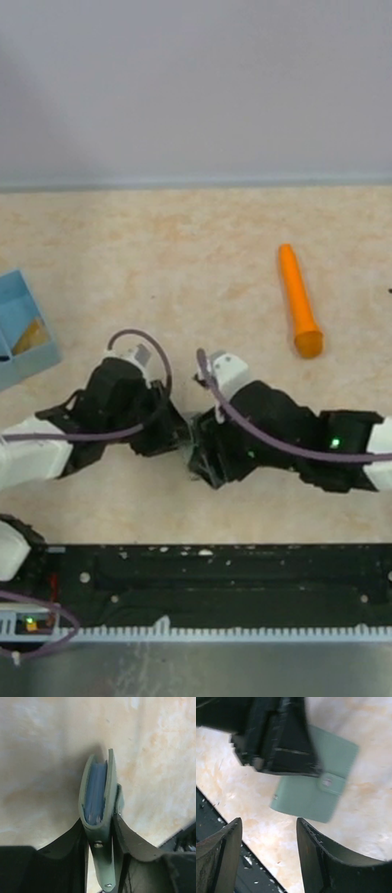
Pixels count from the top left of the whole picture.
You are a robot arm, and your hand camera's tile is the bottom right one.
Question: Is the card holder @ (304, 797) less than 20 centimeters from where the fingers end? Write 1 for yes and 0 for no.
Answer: 1

